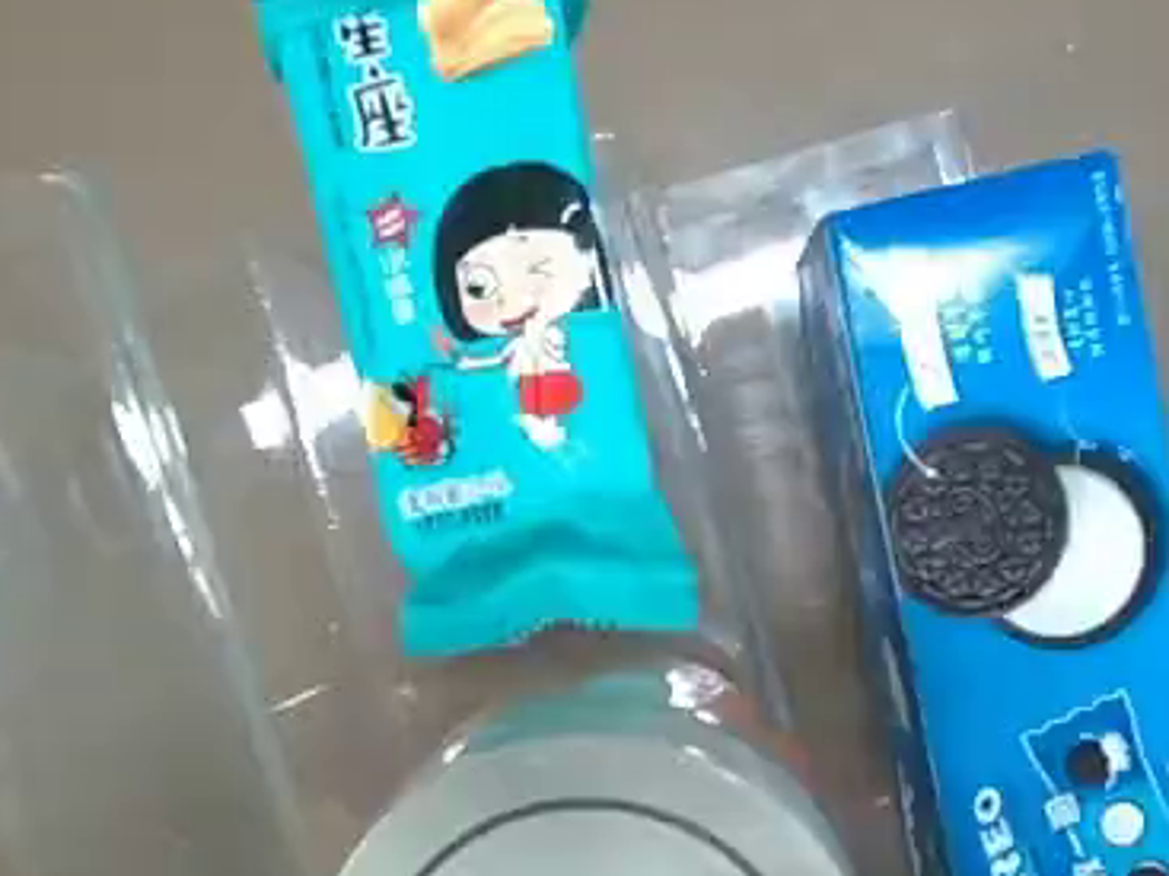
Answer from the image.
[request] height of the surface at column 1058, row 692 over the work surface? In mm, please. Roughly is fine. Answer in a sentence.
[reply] Relative to the work surface, the height of the surface at column 1058, row 692 is 84 mm.
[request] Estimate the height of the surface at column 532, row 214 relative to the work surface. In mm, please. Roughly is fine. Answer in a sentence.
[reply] The surface at column 532, row 214 is 125 mm above the work surface.
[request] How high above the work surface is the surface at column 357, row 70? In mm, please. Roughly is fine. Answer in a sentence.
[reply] Measured up from the work surface, the surface at column 357, row 70 is at 123 mm.
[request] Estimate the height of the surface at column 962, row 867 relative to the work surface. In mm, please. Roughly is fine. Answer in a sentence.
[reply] The surface at column 962, row 867 is 83 mm above the work surface.
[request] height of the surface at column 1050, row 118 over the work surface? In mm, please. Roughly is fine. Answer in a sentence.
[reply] Relative to the work surface, the height of the surface at column 1050, row 118 is 0 mm.
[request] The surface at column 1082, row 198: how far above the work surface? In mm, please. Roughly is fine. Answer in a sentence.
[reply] Relative to the work surface, the height of the surface at column 1082, row 198 is 84 mm.
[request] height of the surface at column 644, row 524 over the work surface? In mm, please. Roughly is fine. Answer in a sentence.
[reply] Measured up from the work surface, the surface at column 644, row 524 is at 119 mm.
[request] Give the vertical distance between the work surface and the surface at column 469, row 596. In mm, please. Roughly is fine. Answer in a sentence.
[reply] Relative to the work surface, the height of the surface at column 469, row 596 is 115 mm.
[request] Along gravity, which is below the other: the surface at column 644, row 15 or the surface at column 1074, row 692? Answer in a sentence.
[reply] The one that's lower is the surface at column 644, row 15.
